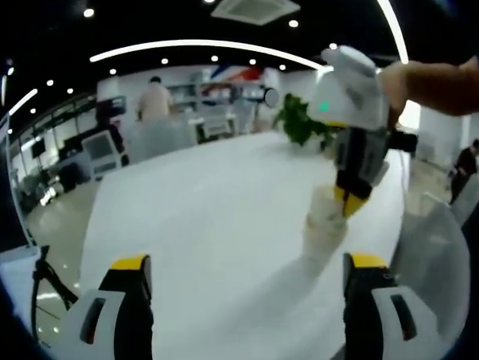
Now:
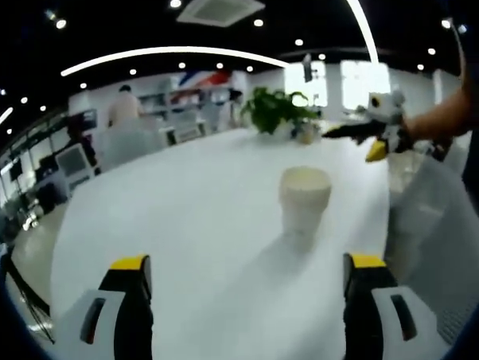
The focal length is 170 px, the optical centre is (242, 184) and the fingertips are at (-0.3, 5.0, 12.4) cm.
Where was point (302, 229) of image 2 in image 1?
[319, 256]
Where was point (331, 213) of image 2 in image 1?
[346, 236]
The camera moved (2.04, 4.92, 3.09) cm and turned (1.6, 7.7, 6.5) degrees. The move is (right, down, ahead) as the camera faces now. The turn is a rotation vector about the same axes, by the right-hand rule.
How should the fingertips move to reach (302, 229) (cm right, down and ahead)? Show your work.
In image 1: (319, 256)
Lens distortion: too large to triangulate
Depth ≈ 22.0 cm
Right of the camera ≈ 8.3 cm
Down from the camera ≈ 6.3 cm
From the fingertips = (right, down, depth) - fingertips = (8.3, 6.3, 22.0) - (-0.3, 5.0, 12.4) = (8.6, 1.3, 9.6) cm
Between the fingers? no
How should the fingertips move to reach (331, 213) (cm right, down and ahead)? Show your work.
In image 1: (346, 236)
Lens distortion: too large to triangulate
Depth ≈ 30.9 cm
Right of the camera ≈ 18.1 cm
Down from the camera ≈ 6.0 cm
From the fingertips = (right, down, depth) - fingertips = (18.1, 6.0, 30.9) - (-0.3, 5.0, 12.4) = (18.4, 1.0, 18.5) cm
Between the fingers? no
